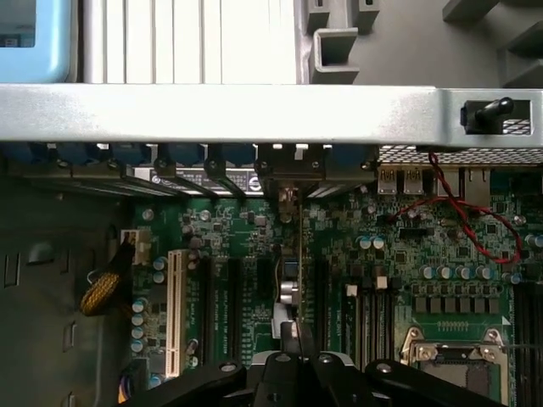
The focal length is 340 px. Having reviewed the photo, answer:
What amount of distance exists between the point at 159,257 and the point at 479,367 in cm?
24.2

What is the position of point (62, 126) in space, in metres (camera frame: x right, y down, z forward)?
(-0.058, -0.022, 0.092)

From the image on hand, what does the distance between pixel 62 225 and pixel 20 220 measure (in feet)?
0.095

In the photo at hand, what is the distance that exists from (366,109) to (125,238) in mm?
180

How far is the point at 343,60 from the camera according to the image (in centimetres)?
25.2

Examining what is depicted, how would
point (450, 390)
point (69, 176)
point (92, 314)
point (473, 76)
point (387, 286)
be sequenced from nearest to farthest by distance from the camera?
point (450, 390) < point (69, 176) < point (92, 314) < point (387, 286) < point (473, 76)

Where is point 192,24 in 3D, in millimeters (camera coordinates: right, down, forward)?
(-64, -148, 268)

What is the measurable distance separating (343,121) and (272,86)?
0.022 m

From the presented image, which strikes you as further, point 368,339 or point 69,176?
point 368,339

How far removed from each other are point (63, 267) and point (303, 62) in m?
0.218

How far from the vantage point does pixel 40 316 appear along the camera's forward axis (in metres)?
0.157

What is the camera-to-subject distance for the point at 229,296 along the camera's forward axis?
0.240 m

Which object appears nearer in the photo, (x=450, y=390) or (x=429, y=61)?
(x=450, y=390)

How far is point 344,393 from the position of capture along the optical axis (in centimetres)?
8.3

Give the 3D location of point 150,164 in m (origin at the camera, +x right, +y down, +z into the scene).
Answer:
(-0.049, -0.018, 0.136)

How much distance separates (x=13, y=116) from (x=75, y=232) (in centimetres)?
10.8

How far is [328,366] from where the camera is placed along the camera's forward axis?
10.2 centimetres

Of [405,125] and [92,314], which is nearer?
[405,125]

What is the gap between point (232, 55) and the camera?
265 millimetres

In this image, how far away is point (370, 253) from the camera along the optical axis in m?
0.241

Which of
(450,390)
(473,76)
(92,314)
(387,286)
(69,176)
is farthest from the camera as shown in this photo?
(473,76)

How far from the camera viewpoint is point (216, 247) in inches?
9.53

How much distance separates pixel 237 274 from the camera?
24.0cm
